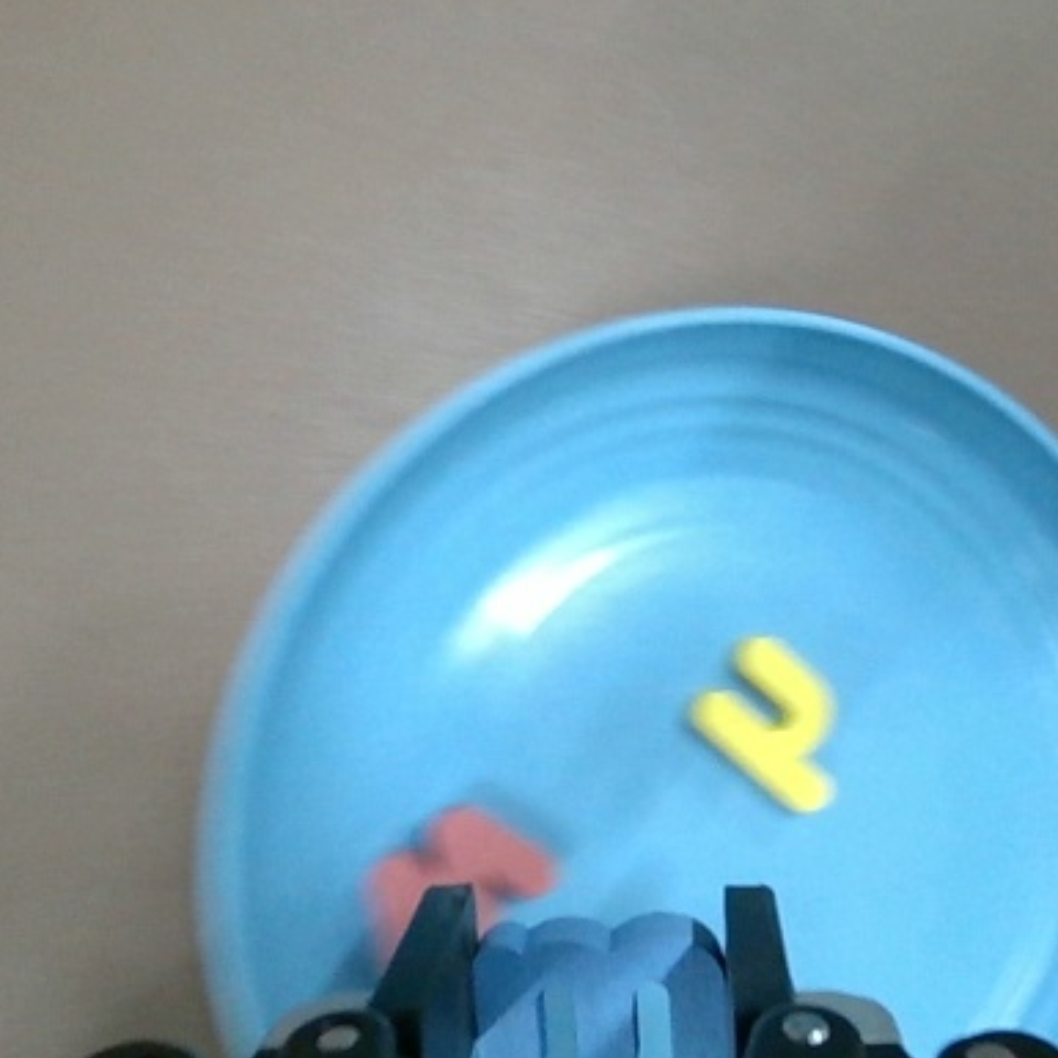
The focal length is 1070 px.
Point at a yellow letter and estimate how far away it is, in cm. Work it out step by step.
Pixel: (770, 724)
Edge pixels: (741, 770), (822, 680)
Span in the image = sqrt((822 - 741)^2 + (770 - 680)^2) = 121 px
Physical span ≈ 2.5 cm
Depth = focal length * physical span / span in the image = 1070 * 2.5 / 121 = 22.1 cm
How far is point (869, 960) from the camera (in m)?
0.225
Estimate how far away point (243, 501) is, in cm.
20.5
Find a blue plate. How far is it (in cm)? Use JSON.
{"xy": [938, 515], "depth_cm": 23.1}
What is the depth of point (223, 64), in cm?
20.8
